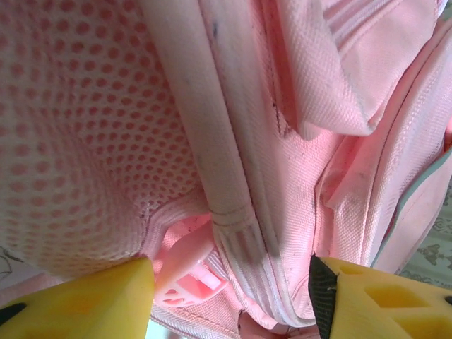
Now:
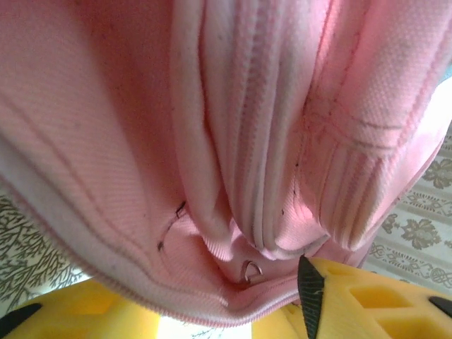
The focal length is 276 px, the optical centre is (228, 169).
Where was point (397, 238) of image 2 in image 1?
[443, 269]
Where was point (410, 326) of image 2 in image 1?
on the gripper
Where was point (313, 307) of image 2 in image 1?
on the gripper
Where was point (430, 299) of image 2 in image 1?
on the gripper
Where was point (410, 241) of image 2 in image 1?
out of view
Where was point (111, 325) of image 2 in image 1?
on the gripper
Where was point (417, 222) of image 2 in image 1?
out of view
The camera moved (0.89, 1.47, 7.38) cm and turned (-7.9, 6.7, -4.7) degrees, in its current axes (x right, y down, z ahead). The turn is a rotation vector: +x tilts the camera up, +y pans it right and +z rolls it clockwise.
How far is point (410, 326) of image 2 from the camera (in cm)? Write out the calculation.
In image 1: it moves with the camera, so can't triangulate
Estimated depth ~ 5.9 cm
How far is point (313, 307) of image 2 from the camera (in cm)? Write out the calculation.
In image 1: it moves with the camera, so can't triangulate
Estimated depth ~ 8.0 cm
